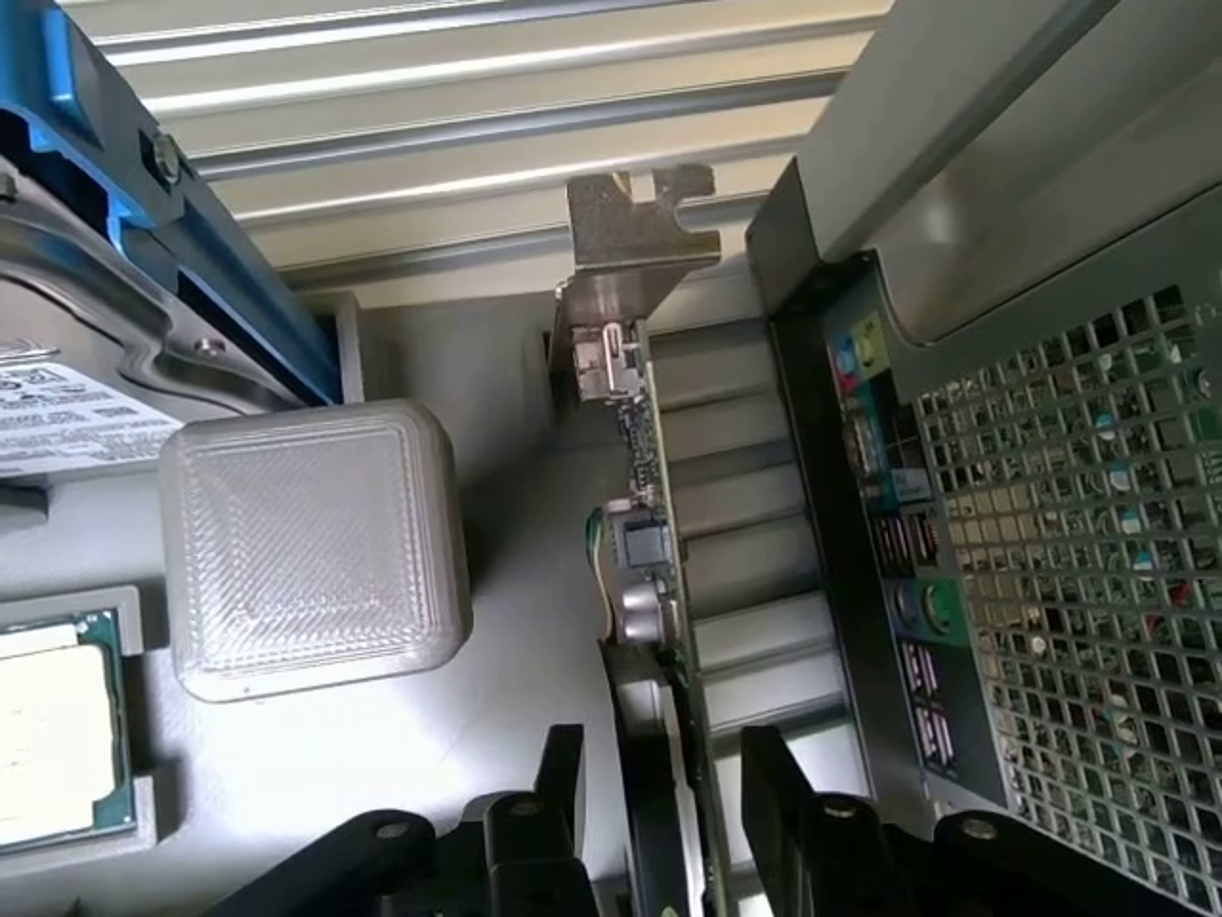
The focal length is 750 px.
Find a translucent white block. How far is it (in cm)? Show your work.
Position in the image: (316, 545)
Edges: (295, 411), (328, 686)
Apparent span = sqrt((328 - 295)**2 + (686 - 411)**2) = 277 px
True span ~ 2.9 cm
Depth = focal length * true span / apparent span = 750 * 2.9 / 277 = 7.9 cm
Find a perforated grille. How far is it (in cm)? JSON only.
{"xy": [1079, 575], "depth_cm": 13.6}
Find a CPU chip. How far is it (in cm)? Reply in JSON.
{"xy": [58, 734], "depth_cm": 18.7}
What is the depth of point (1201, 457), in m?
0.107
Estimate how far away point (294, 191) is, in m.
0.228
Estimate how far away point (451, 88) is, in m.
0.237
